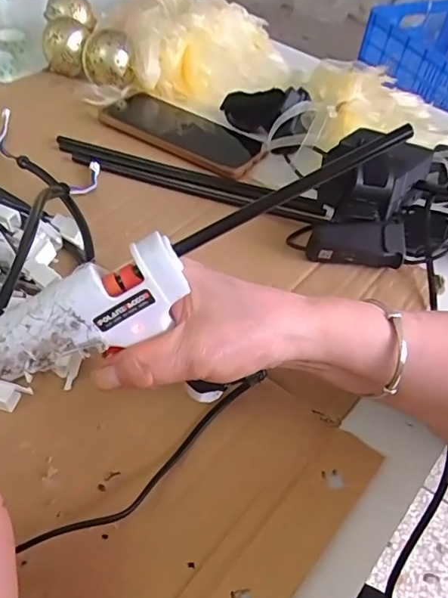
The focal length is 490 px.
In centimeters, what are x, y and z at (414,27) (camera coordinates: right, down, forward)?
(79.8, -110.1, 232.0)

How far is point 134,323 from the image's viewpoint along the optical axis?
0.760 feet

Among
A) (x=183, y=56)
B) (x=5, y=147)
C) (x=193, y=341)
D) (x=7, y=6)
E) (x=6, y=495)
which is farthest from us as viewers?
(x=7, y=6)

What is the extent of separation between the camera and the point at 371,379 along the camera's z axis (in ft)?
0.93

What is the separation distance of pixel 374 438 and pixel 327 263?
161 millimetres

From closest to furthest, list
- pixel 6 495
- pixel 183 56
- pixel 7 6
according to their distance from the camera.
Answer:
1. pixel 6 495
2. pixel 183 56
3. pixel 7 6

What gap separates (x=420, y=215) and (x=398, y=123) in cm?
17.0

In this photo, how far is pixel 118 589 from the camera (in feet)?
0.76

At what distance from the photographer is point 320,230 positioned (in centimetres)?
41.1

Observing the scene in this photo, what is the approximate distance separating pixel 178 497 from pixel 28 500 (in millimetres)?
87

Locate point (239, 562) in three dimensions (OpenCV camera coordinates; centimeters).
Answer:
(0.9, 14.7, 24.8)

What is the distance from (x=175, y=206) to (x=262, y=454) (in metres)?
0.26

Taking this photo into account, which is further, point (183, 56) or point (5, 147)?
point (183, 56)

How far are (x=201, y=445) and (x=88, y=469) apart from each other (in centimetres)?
7.1

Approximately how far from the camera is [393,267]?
1.392 feet

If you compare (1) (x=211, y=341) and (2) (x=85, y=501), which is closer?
(1) (x=211, y=341)

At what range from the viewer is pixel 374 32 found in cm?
212.4

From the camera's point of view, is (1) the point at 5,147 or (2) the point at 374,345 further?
(1) the point at 5,147

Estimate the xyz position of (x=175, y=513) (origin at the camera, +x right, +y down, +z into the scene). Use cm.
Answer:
(-2.8, 12.5, 26.2)

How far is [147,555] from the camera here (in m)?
0.24

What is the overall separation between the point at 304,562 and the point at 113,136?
1.472 ft

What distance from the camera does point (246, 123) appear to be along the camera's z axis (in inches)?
22.77

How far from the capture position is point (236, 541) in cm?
25.7
